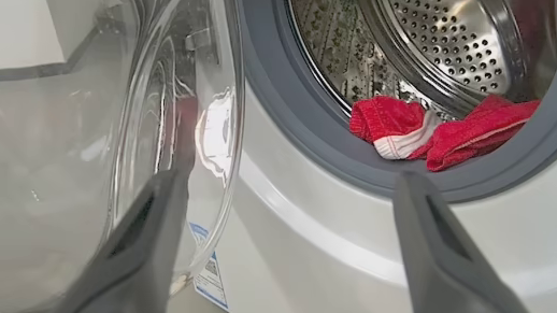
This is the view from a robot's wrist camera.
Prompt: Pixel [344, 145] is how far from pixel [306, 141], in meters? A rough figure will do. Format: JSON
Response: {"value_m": 0.04}

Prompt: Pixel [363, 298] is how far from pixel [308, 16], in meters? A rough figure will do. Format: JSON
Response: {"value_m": 0.35}

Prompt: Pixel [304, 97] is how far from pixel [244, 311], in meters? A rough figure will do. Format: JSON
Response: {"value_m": 0.31}

